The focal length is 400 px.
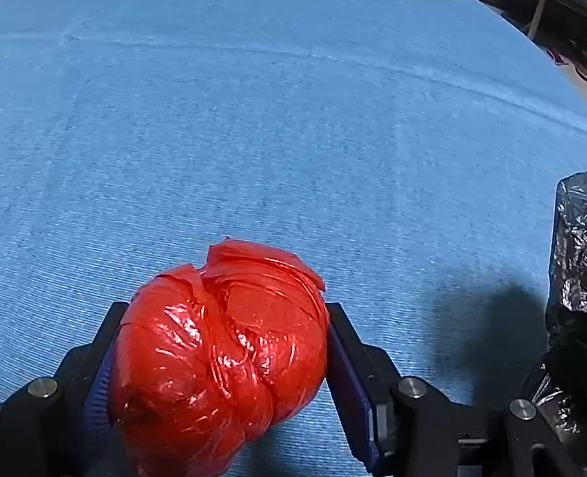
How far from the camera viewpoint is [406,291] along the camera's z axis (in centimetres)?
19.1

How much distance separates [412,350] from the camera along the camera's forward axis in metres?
0.17

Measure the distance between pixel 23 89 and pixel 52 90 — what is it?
33 millimetres

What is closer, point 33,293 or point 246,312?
point 246,312

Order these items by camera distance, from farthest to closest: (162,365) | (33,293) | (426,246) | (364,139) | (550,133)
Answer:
(550,133), (364,139), (426,246), (33,293), (162,365)

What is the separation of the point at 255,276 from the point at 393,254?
113mm

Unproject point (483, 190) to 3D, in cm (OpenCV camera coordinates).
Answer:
(12.3, -2.8, 23.5)

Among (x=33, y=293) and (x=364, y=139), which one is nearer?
(x=33, y=293)

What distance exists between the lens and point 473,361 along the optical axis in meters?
0.17

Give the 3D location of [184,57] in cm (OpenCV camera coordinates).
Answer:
(-8.4, -14.4, 28.6)

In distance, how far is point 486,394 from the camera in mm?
164

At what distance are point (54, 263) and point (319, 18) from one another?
318mm

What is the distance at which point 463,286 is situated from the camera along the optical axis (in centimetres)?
19.5

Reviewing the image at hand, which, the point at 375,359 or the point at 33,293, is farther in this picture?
the point at 33,293

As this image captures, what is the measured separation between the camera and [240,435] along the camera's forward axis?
0.09 meters

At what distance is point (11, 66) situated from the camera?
0.28 metres

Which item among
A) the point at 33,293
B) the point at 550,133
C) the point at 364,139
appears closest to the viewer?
the point at 33,293

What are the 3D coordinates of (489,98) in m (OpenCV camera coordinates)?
(0.172, -0.113, 0.297)

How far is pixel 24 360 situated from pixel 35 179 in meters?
0.12

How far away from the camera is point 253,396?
0.286 feet

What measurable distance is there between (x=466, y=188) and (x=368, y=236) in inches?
3.18

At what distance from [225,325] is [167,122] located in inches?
7.34

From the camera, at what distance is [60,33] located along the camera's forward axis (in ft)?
1.01
